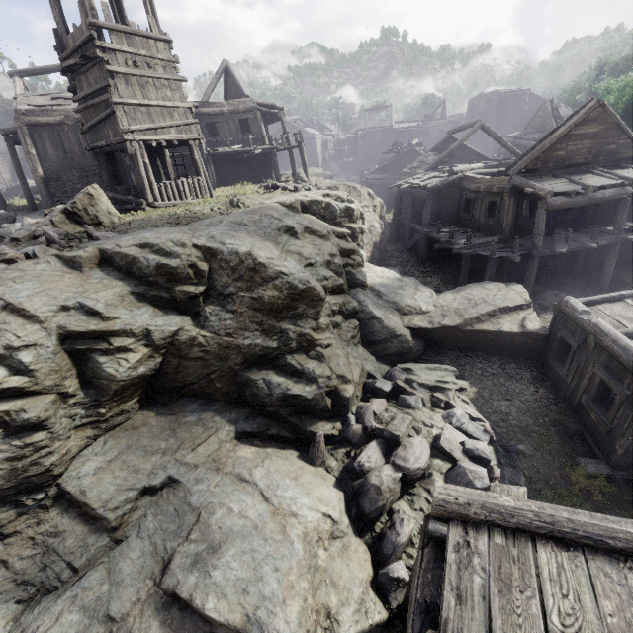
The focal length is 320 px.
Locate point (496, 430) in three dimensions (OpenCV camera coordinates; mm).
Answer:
(5592, 3559, 9859)

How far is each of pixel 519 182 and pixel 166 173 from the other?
18.8 meters

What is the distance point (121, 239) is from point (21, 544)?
710 centimetres

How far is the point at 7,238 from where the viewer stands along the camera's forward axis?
8719 mm

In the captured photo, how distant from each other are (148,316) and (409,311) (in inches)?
389

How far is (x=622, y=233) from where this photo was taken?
16.0 meters

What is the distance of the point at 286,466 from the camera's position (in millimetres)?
8234

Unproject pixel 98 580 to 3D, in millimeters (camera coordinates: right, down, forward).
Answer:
(-4081, 4932, 5922)

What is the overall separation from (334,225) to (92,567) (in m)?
14.4

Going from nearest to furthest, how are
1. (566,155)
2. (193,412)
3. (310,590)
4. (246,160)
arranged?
(310,590)
(193,412)
(566,155)
(246,160)

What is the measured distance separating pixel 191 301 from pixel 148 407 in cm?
304

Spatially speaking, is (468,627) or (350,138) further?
(350,138)

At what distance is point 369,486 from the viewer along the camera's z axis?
7508 mm

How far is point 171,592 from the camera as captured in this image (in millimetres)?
5715

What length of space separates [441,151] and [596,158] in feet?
46.0

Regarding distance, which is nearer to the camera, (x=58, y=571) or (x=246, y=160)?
(x=58, y=571)

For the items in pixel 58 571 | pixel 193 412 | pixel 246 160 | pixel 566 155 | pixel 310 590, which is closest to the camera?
pixel 310 590

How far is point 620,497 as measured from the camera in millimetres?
7996

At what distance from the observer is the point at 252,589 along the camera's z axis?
5.49 metres

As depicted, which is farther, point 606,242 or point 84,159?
point 84,159

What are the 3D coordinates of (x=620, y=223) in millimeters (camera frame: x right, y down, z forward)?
(15217, -4677, 15836)

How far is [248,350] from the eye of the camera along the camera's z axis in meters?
8.66

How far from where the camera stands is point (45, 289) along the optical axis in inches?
271
